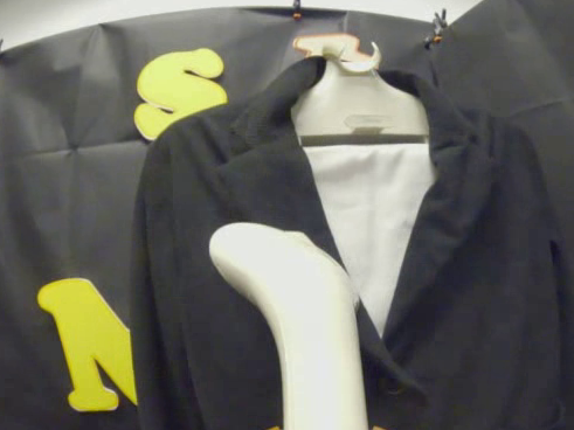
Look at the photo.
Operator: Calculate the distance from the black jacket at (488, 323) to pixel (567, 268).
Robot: Best guess: 12.7 cm.
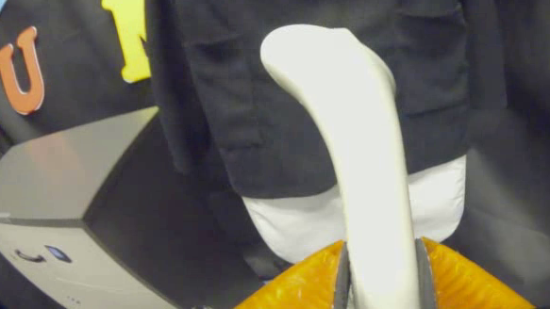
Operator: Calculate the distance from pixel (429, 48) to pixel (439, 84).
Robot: Best guess: 5.3 cm.
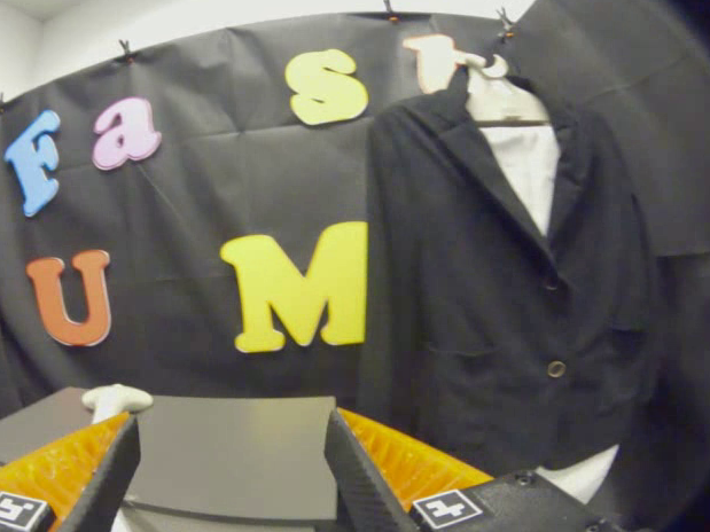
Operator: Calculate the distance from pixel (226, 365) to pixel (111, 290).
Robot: Best guess: 35.0 cm.
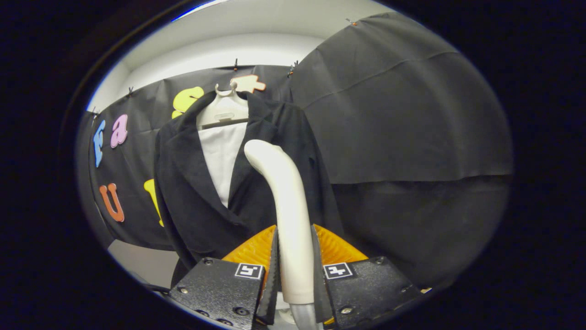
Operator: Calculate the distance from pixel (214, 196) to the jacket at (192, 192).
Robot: Best guess: 5.3 cm.
